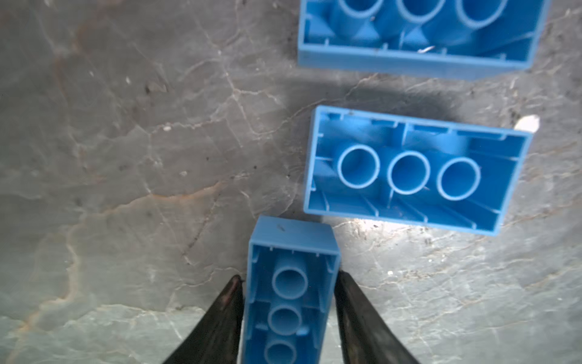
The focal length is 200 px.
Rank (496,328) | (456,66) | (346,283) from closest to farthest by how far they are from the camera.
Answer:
(456,66) → (346,283) → (496,328)

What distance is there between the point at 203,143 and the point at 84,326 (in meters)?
0.120

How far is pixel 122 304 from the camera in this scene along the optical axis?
10.7 centimetres

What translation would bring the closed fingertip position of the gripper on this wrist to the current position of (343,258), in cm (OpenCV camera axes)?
(2.6, -1.3, 0.3)

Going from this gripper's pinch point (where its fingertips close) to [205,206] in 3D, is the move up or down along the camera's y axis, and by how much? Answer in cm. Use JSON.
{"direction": "up", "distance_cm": 3.7}

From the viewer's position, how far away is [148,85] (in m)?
0.082

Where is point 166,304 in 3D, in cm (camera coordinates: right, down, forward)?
(-6.5, 6.4, 10.6)

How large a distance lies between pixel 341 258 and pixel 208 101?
0.088 m

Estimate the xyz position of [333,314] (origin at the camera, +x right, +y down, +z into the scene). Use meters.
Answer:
(0.022, 0.068, 0.105)

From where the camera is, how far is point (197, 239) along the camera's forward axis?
0.096 metres

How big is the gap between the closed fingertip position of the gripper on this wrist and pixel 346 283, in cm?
2.8

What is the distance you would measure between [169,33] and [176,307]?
120 mm

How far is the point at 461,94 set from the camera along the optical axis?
0.079 meters

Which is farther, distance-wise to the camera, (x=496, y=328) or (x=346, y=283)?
(x=496, y=328)

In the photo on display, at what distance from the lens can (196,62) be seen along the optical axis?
0.262ft

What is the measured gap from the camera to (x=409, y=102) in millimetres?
80

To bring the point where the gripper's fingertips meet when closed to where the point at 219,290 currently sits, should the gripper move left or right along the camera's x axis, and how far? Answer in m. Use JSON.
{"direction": "left", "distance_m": 0.035}

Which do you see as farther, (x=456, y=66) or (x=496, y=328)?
(x=496, y=328)

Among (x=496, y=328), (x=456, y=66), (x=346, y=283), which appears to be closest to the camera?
(x=456, y=66)

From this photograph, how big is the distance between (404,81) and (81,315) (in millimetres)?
190

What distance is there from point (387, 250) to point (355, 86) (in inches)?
2.76

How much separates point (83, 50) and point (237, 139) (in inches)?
2.67

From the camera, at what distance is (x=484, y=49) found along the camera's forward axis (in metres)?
0.066

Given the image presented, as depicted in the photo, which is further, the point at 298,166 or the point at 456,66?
the point at 298,166

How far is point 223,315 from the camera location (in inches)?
2.69

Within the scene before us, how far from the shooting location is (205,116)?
0.276 feet

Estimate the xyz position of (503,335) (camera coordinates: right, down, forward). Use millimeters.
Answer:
(109, 78, 104)
